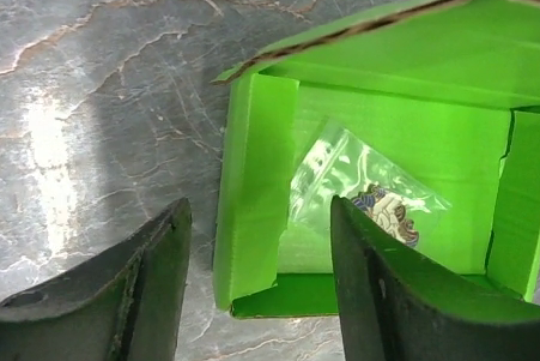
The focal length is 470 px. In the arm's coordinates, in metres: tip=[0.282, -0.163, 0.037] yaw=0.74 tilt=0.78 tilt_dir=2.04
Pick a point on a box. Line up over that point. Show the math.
Box: pixel (456, 83)
Where the gripper would land: (256, 210)
Gap right in the picture: about 0.065 m
Gap up in the picture: about 0.040 m
Picture right, in the arm's axes = (cos(yaw), sin(yaw)) = (cos(0.74), sin(0.74)) = (0.738, 0.674)
Picture up, in the arm's axes = (-sin(yaw), cos(yaw)) = (-0.674, 0.738)
Move = gap right * picture right + gap up * picture up = 0.065 * (0.738, 0.674) + 0.040 * (-0.674, 0.738) = (0.021, 0.073) m
New position = tip + move = (0.282, -0.163) + (0.021, 0.073) = (0.303, -0.090) m
Distance to move = sqrt(0.021^2 + 0.073^2) = 0.076 m
Lined up before the move (within 0.02 m)? 0.076 >= 0.02, so no
